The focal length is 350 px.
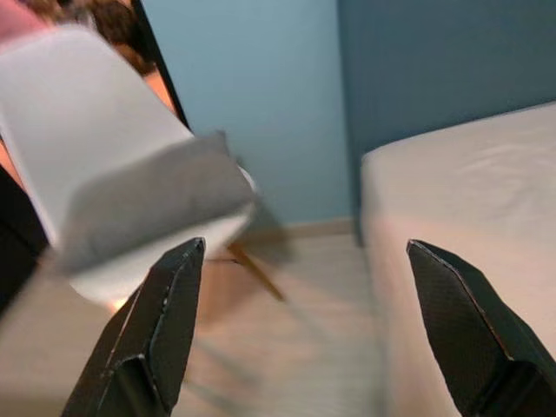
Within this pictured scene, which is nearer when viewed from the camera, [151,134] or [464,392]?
[464,392]

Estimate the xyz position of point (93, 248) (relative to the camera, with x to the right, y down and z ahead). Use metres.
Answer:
(-0.349, 0.082, 0.663)

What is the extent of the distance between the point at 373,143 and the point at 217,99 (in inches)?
16.02

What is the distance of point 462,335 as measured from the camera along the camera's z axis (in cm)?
8.2

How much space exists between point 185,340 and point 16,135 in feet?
2.882

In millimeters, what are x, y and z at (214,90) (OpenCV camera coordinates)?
(-161, -286, 885)

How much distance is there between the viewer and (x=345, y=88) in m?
0.831

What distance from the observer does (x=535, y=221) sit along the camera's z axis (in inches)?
22.19

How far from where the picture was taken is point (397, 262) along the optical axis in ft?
1.907

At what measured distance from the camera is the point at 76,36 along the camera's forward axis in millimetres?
807

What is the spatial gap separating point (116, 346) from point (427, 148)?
2.731 ft

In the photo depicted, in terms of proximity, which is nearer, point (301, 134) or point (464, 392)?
point (464, 392)

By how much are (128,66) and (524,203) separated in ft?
2.900

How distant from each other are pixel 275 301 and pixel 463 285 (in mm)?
1009

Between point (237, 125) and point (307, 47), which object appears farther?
point (237, 125)

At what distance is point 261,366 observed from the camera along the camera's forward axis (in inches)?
35.69

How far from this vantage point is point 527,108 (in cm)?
82.9

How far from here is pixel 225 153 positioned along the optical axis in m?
0.767

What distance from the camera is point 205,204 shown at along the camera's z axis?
0.685 metres

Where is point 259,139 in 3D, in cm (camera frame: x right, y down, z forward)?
(-5.2, -17.8, 96.6)

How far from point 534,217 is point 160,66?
0.842 metres
